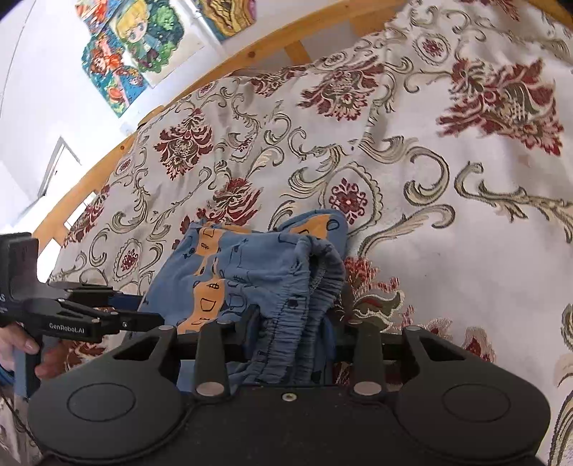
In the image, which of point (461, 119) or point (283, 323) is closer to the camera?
point (283, 323)

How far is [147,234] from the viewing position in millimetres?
441

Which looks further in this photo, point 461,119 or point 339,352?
point 461,119

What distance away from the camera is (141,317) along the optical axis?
0.21m

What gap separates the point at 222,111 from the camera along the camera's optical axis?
538 mm

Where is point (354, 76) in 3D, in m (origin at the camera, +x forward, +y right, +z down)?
(0.360, 0.103, -0.272)

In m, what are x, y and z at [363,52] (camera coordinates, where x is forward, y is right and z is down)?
(0.433, 0.152, -0.402)

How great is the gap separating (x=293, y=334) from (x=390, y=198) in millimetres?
144

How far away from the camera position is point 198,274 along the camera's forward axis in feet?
0.79

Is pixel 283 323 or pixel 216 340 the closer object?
pixel 216 340

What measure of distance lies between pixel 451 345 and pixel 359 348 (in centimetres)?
3.2

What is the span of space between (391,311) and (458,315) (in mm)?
37

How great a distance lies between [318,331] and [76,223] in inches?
22.89

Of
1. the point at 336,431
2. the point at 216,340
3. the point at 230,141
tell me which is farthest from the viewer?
the point at 230,141

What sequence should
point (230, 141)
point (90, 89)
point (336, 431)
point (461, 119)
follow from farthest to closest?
1. point (90, 89)
2. point (230, 141)
3. point (461, 119)
4. point (336, 431)

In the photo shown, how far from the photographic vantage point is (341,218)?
191mm

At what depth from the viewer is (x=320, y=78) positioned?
45.0cm

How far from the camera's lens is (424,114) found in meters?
0.26

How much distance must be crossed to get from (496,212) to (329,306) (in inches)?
4.74

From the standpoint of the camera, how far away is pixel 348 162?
264mm

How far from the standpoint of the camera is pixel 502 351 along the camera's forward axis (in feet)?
0.30

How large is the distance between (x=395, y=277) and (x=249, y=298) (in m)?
0.09

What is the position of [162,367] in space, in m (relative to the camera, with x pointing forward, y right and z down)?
(0.063, -0.036, 0.034)
